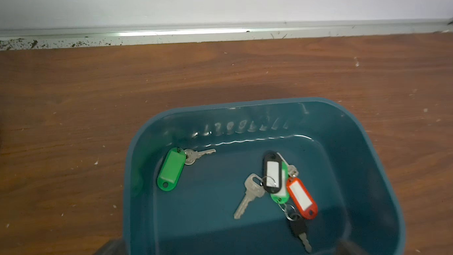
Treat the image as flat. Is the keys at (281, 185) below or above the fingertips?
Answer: above
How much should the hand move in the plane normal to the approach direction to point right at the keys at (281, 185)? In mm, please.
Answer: 66 millimetres right, then 95 millimetres down
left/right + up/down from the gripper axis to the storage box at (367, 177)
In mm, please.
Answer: 157 millimetres right, then 78 millimetres down
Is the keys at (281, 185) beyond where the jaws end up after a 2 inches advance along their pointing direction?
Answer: yes
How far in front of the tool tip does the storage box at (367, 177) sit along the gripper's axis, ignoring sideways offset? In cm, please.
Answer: approx. 12.8 centimetres
